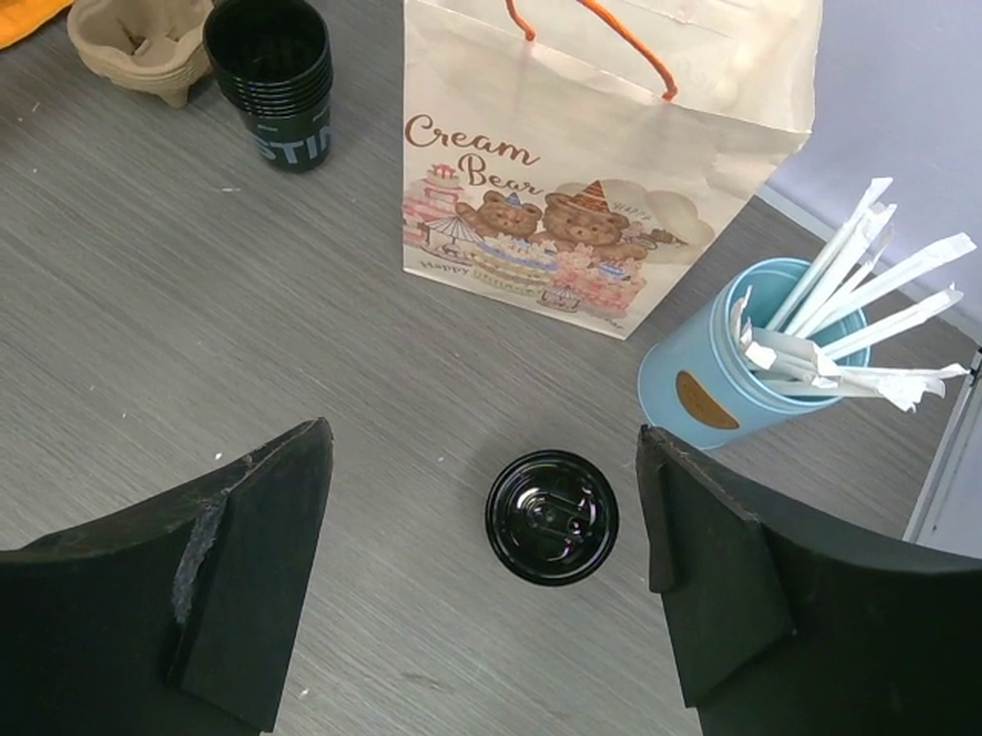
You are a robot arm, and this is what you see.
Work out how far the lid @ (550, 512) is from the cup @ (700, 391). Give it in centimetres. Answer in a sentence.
Measured in 3D, the distance from the lid @ (550, 512) to the cup @ (700, 391) is 14.0 cm.

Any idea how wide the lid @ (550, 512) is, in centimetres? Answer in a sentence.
The span of the lid @ (550, 512) from edge to edge is 8.9 cm.

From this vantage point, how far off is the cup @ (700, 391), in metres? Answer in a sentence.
From where the picture was taken, the cup @ (700, 391) is about 0.435 m away.

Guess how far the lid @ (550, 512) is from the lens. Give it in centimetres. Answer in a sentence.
Looking through the camera, the lid @ (550, 512) is about 41.3 cm away.

